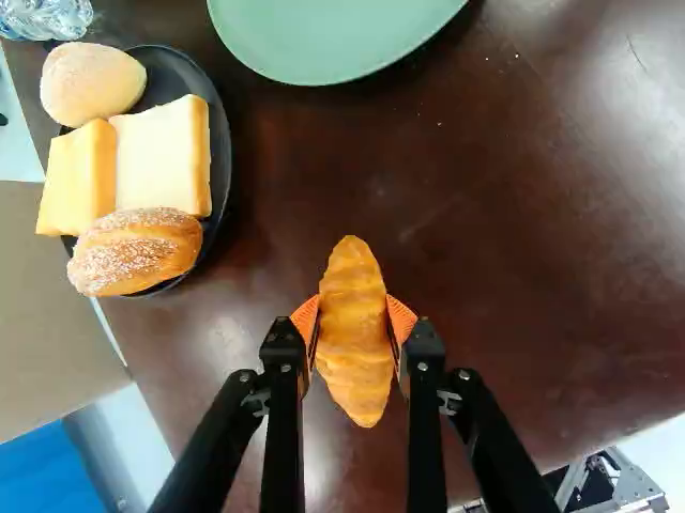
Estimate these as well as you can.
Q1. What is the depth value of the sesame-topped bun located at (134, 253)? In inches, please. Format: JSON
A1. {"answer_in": 7.5}

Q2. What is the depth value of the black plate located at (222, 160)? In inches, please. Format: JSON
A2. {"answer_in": 9.3}

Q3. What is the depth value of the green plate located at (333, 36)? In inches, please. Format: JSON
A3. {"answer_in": 8.1}

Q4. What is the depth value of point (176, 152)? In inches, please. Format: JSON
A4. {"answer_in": 9.1}

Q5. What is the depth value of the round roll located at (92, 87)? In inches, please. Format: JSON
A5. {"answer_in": 9.1}

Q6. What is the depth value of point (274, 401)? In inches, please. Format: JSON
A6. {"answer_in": 4.3}

